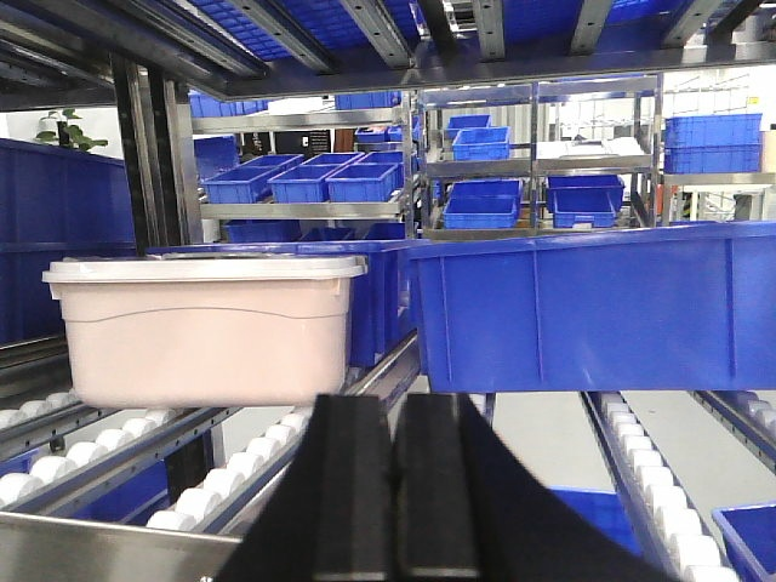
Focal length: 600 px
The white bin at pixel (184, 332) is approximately 15 cm in width.
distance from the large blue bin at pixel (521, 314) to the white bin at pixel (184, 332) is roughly 34 cm
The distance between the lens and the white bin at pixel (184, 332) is 58 cm.
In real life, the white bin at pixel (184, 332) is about 27 cm long.
